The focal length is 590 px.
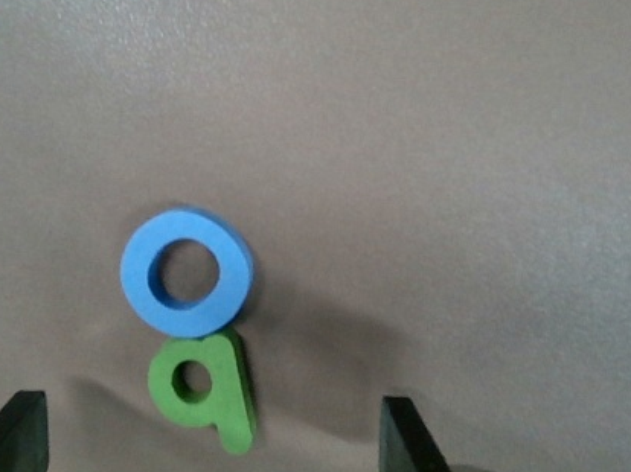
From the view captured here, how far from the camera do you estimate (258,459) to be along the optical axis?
6.44 inches

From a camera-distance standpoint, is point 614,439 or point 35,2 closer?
point 35,2

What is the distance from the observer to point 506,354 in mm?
158

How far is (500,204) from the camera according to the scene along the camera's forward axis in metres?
0.152

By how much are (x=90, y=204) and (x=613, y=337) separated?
0.138 metres

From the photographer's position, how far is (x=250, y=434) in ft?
0.509

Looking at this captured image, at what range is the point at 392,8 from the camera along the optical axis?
0.143 meters

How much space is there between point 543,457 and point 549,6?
0.114m

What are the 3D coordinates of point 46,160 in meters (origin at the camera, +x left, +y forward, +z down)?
(0.071, 0.149, -0.020)

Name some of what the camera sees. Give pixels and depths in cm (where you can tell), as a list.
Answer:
- blue ring (188, 274)
- green letter (203, 389): 16.0 cm

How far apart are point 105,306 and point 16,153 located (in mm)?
48

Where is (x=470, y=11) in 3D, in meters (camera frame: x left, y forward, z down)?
(-0.037, 0.143, -0.054)

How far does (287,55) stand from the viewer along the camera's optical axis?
0.145 meters

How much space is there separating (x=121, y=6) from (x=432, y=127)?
0.084 metres

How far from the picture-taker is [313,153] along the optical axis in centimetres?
14.9

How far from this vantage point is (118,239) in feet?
0.500
